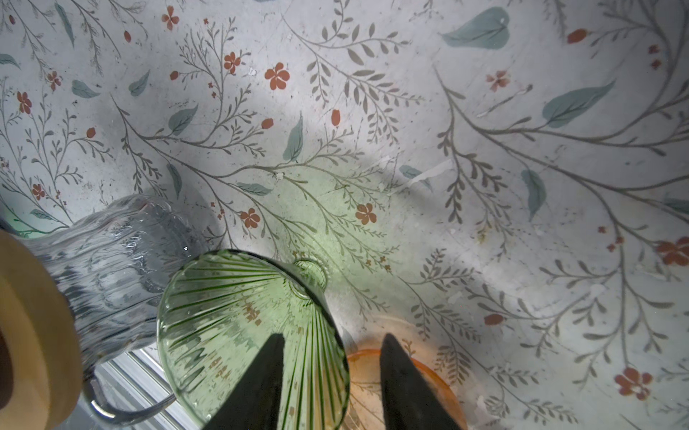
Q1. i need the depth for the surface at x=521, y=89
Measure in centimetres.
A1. 13.1 cm

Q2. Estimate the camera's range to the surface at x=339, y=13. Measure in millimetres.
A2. 147 mm

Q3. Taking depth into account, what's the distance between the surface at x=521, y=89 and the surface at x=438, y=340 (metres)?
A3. 0.152 m

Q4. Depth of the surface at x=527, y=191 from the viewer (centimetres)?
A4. 13.8 cm

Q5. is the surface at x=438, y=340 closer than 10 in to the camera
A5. Yes

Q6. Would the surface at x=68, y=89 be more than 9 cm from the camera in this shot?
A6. Yes

